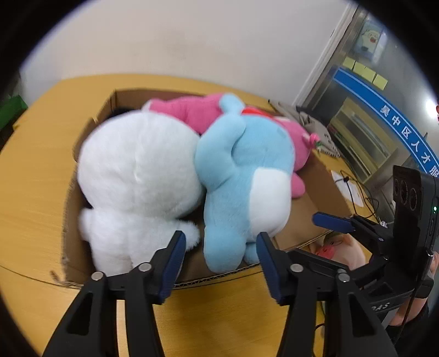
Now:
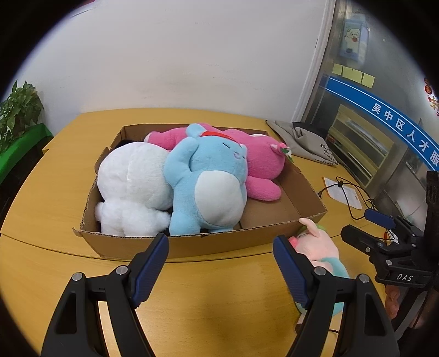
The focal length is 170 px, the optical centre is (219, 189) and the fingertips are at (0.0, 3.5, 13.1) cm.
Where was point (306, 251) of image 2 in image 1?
[344, 261]
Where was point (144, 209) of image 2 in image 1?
[164, 225]
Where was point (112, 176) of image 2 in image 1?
[105, 172]
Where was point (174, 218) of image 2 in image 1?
[213, 239]
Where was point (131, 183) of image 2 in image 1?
[144, 186]
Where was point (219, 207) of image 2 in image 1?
[275, 220]
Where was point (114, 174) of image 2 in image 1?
[110, 168]
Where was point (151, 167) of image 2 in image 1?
[177, 156]
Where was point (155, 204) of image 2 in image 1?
[178, 214]
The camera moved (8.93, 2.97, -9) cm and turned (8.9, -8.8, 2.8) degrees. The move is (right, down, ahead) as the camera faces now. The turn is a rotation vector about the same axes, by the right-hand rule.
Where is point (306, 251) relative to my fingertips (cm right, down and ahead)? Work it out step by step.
In image 1: (344, 261)
Lens distortion: too large to triangulate
Depth ≈ 22.1 cm
Right of the camera ≈ 13.1 cm
Down from the camera ≈ 9.4 cm
From the fingertips = (right, down, depth) - fingertips = (13.1, 9.4, 22.1) - (0.0, 3.5, 13.1) = (13.1, 5.9, 9.0) cm
Between the fingers? no
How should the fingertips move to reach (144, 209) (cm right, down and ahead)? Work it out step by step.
In image 1: (164, 225)
Lens distortion: too large to triangulate
Depth ≈ 24.4 cm
Right of the camera ≈ -11.6 cm
Down from the camera ≈ 3.1 cm
From the fingertips = (right, down, depth) - fingertips = (-11.6, 3.1, 24.4) - (0.0, 3.5, 13.1) = (-11.6, -0.4, 11.3) cm
Between the fingers? no
